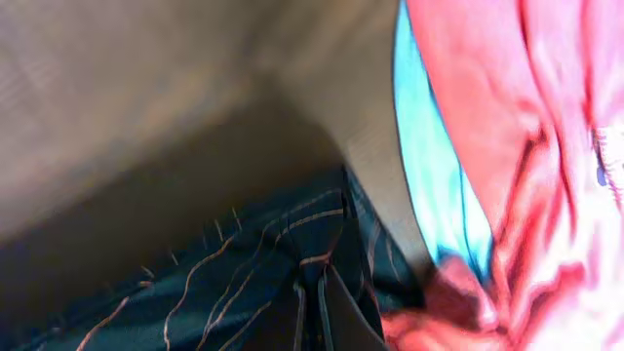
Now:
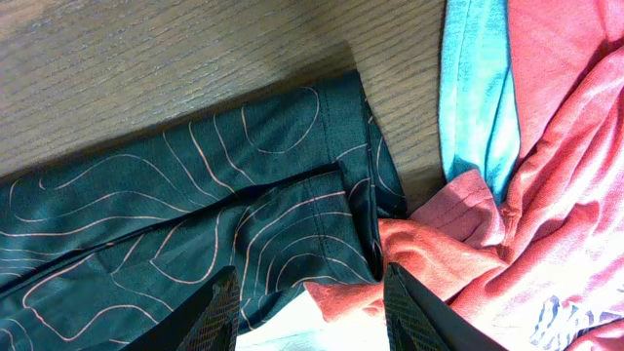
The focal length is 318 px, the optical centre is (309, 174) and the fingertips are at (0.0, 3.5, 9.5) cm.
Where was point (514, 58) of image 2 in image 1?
[462, 159]
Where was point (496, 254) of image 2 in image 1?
[497, 335]
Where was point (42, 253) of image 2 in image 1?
out of view
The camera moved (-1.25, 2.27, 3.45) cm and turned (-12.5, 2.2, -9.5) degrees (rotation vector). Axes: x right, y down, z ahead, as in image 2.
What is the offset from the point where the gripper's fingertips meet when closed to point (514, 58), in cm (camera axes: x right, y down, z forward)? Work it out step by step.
Same point in image 1: (462, 159)
Lens distortion: small
With the camera's turn undone = (462, 159) rotated by (12.5, -2.2, 9.5) degrees = (457, 114)
Disparity in x = 457 - 514 = -57 px
Pixels from centre = 457 - 309 = 148 px
Depth = (focal length * move right - pixels from centre * move ahead) / disparity = (318 * (-1.25) - 148 * 3.45) / (-57) = (-397.5 - 510.6) / (-57) = -908.1 / (-57) = 15.9 cm
Right of the camera: about 10.4 cm
Down from the camera: about -5.9 cm
Offset = (right, down, depth) - fingertips = (10.4, -5.9, 15.9) - (0.0, 3.5, 9.5) = (10.4, -9.4, 6.4) cm
Between the fingers? no
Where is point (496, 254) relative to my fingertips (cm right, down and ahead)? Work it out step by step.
Same point in image 1: (497, 335)
Lens distortion: small
With the camera's turn undone = (497, 335) rotated by (12.5, -2.2, 9.5) degrees = (445, 277)
Disparity in x = 445 - 496 = -51 px
Pixels from centre = 445 - 309 = 136 px
Depth = (focal length * move right - pixels from centre * move ahead) / disparity = (318 * (-1.25) - 136 * 3.45) / (-51) = (-397.5 - 469.2) / (-51) = -866.7 / (-51) = 17.0 cm
Right of the camera: about 10.2 cm
Down from the camera: about 4.4 cm
Offset = (right, down, depth) - fingertips = (10.2, 4.4, 17.0) - (0.0, 3.5, 9.5) = (10.2, 0.9, 7.5) cm
Between the fingers? no
